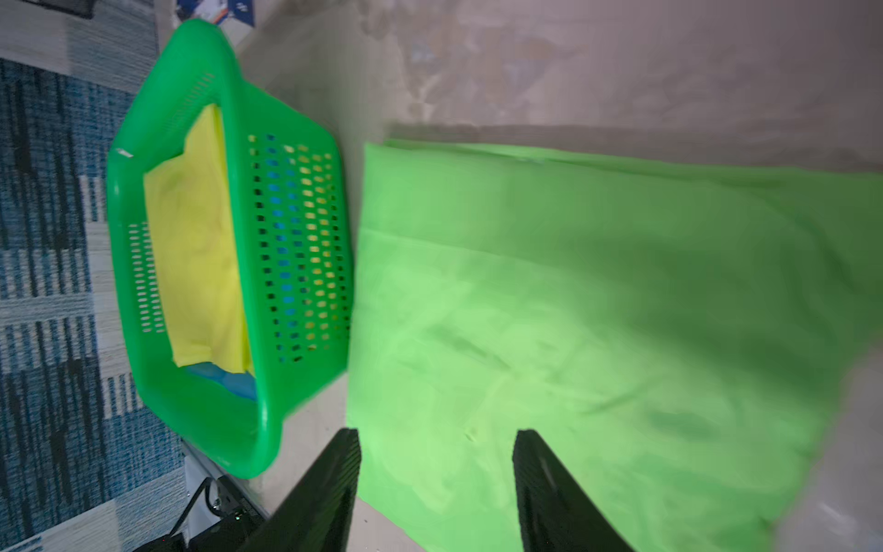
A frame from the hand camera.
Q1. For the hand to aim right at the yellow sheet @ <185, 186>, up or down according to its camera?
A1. up

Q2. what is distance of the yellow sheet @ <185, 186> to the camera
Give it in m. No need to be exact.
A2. 0.27

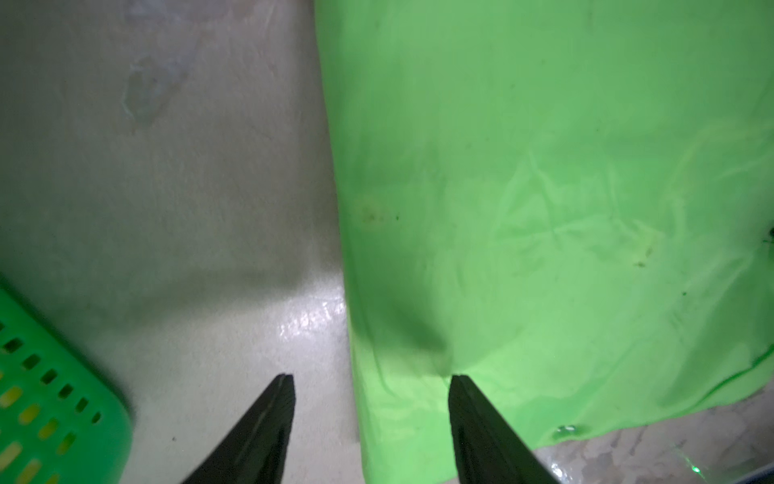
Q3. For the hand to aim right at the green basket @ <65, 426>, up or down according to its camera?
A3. down

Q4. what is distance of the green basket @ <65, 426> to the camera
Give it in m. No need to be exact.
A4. 0.10

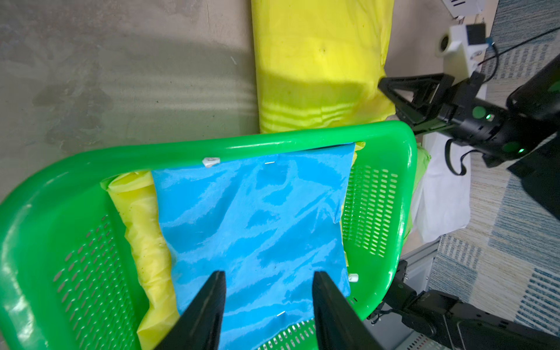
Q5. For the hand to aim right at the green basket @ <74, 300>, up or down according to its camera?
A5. down

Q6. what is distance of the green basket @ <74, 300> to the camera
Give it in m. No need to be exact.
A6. 0.13

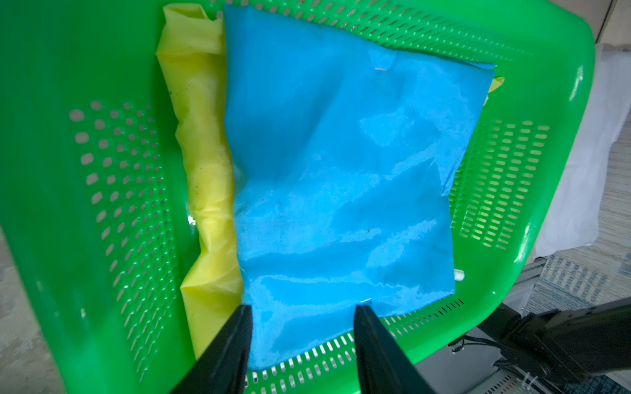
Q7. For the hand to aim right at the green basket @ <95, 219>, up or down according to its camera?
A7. up

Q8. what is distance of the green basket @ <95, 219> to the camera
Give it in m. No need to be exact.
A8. 0.09

